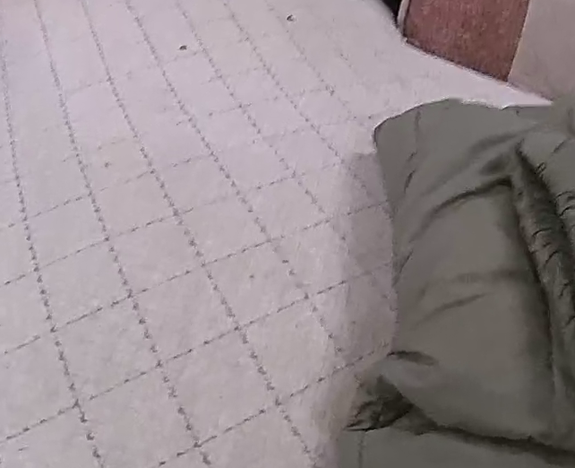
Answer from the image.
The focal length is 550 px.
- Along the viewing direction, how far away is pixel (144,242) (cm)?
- 24.0 centimeters.
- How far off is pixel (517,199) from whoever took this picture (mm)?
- 203 millimeters.
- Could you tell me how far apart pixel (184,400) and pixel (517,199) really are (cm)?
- 14.7 centimeters.
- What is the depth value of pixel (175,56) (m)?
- 0.362 meters.
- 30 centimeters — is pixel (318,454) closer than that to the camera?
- Yep.
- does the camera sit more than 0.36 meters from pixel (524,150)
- Nope.
